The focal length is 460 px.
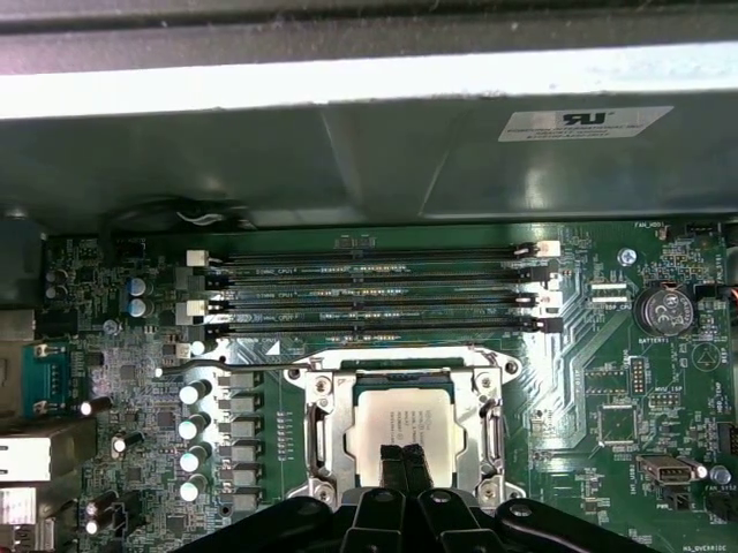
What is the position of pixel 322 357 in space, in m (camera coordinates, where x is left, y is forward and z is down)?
(0.020, 0.199, 0.033)

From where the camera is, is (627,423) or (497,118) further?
(627,423)

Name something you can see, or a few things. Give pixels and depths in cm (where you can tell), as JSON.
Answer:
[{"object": "thin wire lever", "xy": [232, 364]}, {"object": "green motherboard", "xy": [600, 370], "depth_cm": 19.7}, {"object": "cpu cover", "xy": [325, 424], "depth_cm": 19.2}]

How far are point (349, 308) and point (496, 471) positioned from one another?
0.093m

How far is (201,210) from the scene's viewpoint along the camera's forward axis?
0.178 meters

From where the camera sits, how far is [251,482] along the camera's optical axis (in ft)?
0.631

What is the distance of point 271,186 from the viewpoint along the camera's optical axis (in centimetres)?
14.8

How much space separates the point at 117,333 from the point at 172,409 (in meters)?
0.042

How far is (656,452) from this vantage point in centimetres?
19.5

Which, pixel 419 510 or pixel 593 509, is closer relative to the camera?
pixel 419 510

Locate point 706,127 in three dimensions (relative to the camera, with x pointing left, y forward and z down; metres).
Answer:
(-0.074, 0.099, -0.034)

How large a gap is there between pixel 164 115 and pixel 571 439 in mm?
201

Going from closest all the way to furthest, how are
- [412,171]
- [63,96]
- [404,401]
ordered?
[63,96] < [412,171] < [404,401]

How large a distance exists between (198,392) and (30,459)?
6.5 cm

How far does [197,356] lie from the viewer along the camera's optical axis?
20.2 cm

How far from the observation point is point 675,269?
19.8 centimetres

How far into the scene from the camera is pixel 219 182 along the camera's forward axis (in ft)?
0.473

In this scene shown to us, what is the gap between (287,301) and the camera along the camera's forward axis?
0.200 meters
